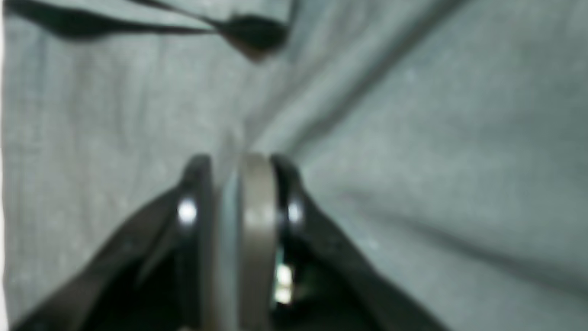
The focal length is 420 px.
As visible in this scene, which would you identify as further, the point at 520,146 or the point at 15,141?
the point at 15,141

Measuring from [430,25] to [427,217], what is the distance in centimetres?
5.3

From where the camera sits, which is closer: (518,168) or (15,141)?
(518,168)

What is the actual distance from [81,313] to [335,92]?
3.66 inches

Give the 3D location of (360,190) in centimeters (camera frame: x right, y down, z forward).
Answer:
(2.0, 0.8, 13.2)

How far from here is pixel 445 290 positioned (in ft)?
0.412

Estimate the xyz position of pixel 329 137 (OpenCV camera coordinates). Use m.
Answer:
(0.010, -0.008, 0.133)

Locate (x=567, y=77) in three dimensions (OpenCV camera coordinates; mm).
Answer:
(66, -21, 116)

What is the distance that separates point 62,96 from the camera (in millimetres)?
161

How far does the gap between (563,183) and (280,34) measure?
8.8 centimetres

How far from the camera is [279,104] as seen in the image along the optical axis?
133 mm

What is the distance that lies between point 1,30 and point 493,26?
18.7 centimetres

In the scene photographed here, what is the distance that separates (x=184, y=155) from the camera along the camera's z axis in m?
0.144

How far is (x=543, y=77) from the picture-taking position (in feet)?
0.385

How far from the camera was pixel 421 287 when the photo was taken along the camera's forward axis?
127 mm

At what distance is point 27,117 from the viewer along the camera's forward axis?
0.166m

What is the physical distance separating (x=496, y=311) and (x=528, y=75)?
0.209 ft

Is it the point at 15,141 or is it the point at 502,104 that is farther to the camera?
the point at 15,141

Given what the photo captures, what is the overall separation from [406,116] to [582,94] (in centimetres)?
4.0

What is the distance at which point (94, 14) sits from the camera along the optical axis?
15.4 centimetres

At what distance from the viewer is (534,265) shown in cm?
11.8
